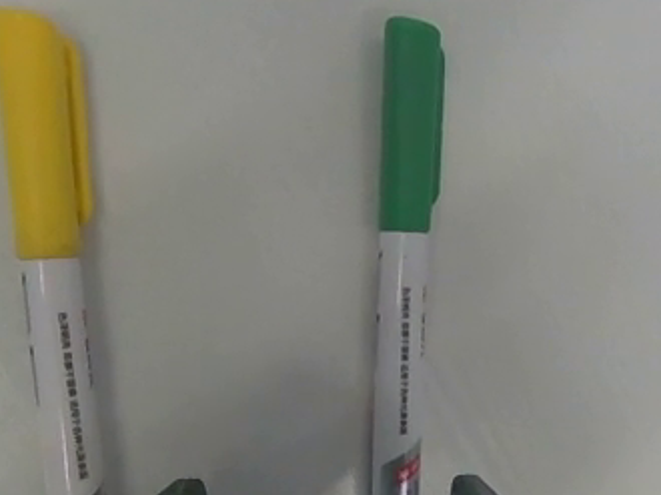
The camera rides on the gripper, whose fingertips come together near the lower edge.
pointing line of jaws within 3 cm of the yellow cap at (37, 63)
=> no
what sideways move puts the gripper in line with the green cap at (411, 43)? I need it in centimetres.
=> 1.7 right
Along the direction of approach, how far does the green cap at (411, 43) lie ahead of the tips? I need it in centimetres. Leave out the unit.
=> 6.9
